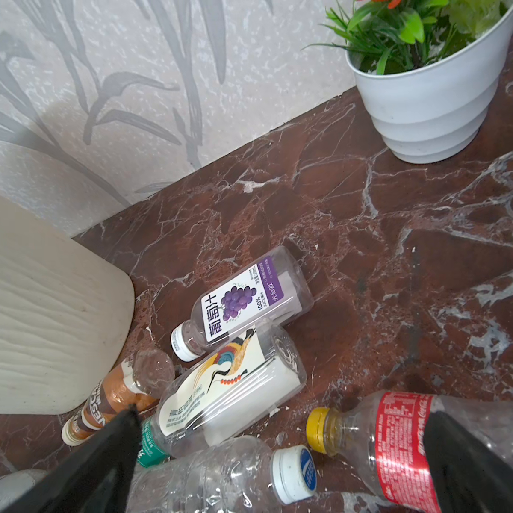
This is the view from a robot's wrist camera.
Question: how much to nudge the hand left or right for the white flower pot at [426, 105]
[A] right: 12.6 centimetres
[B] left: 12.6 centimetres
Answer: A

Question: Along the line the hand is pointing, how far ahead of the fingertips does the white flower pot at [426, 105] lie?
[A] 20.3 centimetres
[B] 50.3 centimetres
[C] 31.9 centimetres
Answer: A

Question: Give me the depth of the white-labelled plastic bottle at [238, 478].
[A] 20.9 centimetres
[B] 12.3 centimetres
Answer: A

Question: Please say if the white-labelled plastic bottle at [238, 478] is on the left or right of the tool.
[A] left
[B] right
Answer: A

